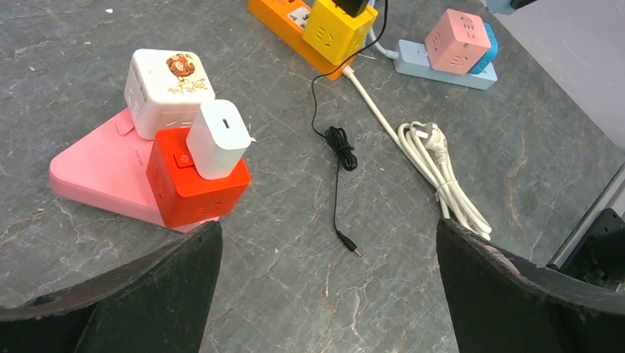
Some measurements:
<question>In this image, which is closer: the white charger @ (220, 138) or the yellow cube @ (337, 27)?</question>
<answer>The white charger.</answer>
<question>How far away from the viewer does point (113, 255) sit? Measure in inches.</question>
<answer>About 12.7 in.</answer>
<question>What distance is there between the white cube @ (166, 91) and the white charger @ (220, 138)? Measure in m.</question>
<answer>About 0.085 m.</answer>
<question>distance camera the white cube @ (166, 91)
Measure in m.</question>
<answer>About 0.303 m.</answer>
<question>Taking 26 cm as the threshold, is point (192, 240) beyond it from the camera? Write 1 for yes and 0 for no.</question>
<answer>0</answer>
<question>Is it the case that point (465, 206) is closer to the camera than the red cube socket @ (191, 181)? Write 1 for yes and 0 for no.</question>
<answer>0</answer>
